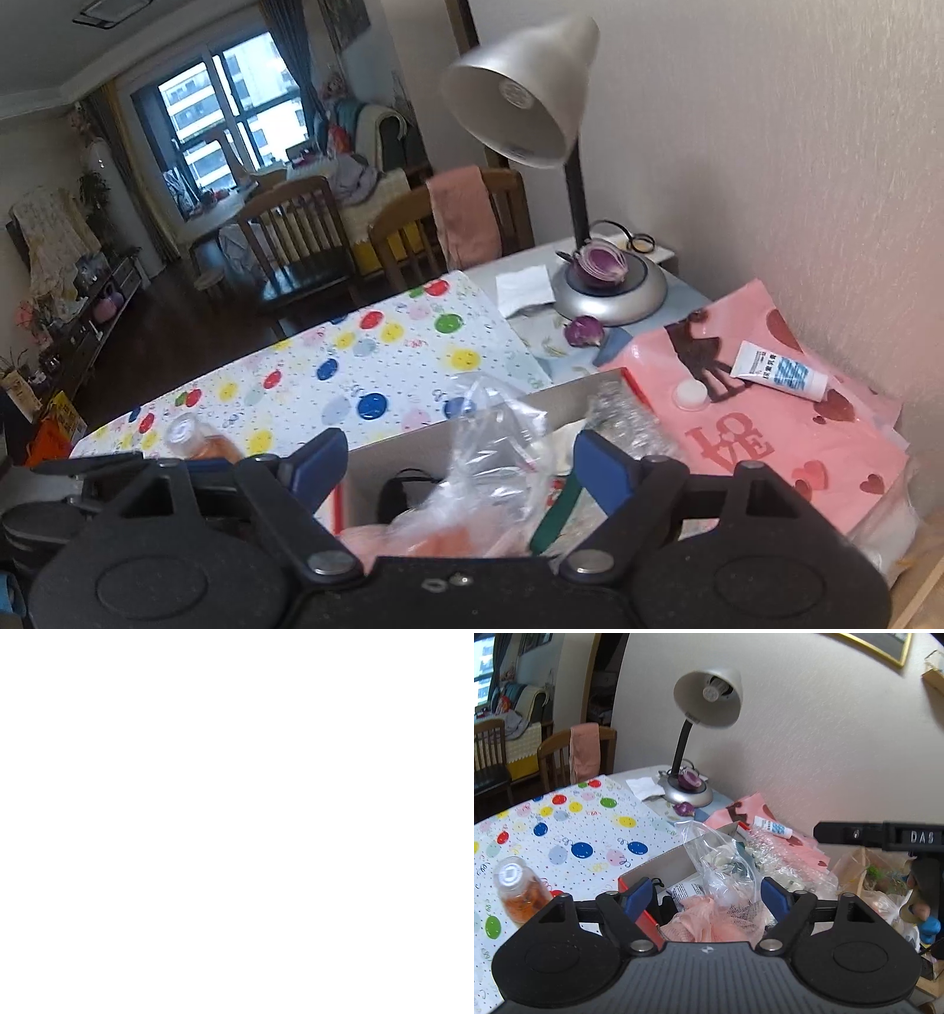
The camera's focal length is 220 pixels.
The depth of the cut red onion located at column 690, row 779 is 59.1 cm.
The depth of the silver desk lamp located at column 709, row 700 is 38.3 cm.
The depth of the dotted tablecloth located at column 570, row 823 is 43.2 cm.
